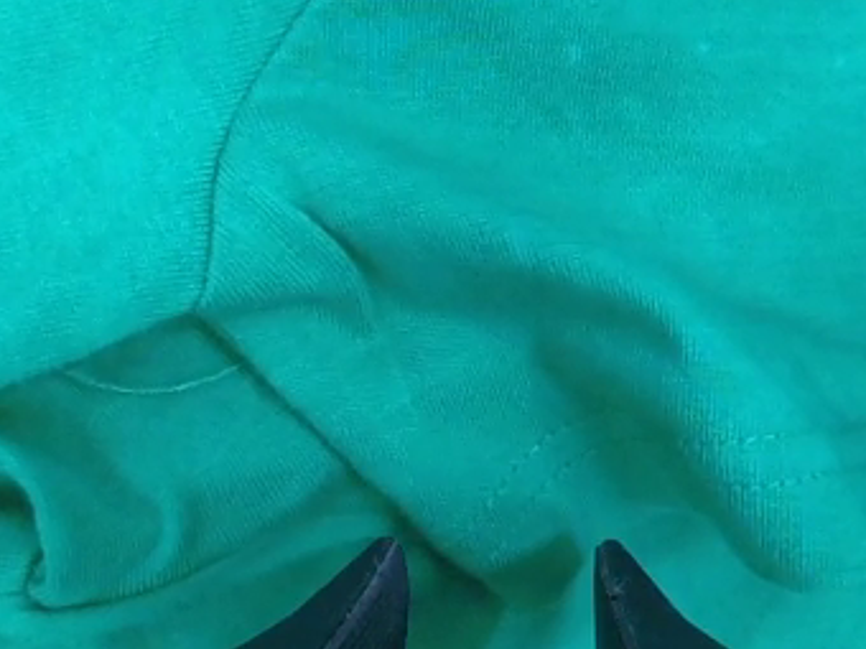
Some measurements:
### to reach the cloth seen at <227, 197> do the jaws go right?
No.

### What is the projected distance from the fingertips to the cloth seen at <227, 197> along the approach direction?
0.019 metres.

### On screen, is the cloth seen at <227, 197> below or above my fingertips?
Above.

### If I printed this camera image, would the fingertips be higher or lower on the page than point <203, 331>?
Lower.

